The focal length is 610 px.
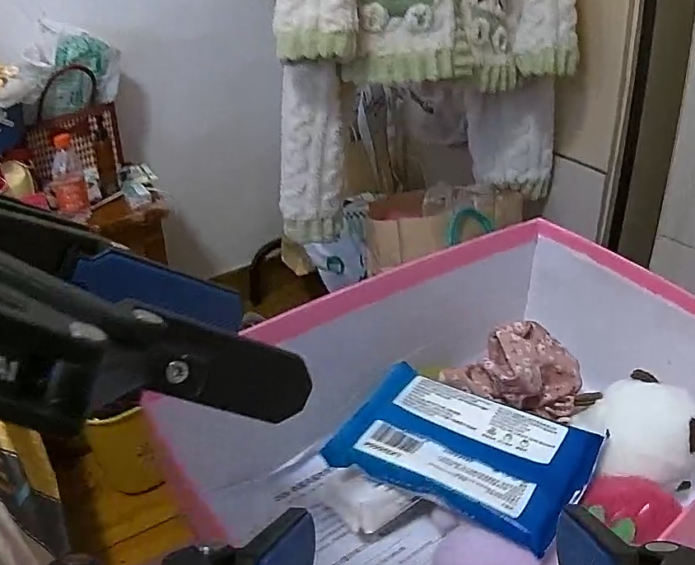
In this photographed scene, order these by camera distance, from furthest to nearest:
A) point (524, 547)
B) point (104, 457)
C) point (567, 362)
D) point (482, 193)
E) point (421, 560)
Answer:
point (482, 193), point (104, 457), point (567, 362), point (421, 560), point (524, 547)

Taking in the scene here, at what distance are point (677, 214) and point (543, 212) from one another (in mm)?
322

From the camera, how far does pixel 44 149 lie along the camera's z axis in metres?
1.07

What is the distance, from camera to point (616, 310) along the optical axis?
0.34 metres

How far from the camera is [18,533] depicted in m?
0.67

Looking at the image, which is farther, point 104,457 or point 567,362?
point 104,457

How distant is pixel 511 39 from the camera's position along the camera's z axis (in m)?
0.97

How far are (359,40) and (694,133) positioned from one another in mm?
527

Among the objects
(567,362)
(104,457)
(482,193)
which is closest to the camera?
(567,362)

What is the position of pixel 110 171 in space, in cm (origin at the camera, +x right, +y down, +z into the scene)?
(-46.1, -22.4, 112.3)

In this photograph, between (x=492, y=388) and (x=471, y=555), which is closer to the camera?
(x=471, y=555)

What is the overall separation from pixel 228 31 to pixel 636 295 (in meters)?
1.25

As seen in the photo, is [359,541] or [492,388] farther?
[492,388]

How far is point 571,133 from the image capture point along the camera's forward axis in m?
1.08

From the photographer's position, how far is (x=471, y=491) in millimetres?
255

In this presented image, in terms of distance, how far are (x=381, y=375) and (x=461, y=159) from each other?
3.192ft

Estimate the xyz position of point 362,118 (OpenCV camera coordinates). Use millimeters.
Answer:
(28, -381, 1394)

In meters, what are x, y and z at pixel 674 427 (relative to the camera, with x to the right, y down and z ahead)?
(0.156, 0.067, 0.259)

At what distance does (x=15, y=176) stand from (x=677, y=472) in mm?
1145

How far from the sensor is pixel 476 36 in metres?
0.94

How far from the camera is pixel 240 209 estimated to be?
1539 mm

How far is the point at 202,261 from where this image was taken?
5.045 feet

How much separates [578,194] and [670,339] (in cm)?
86.5
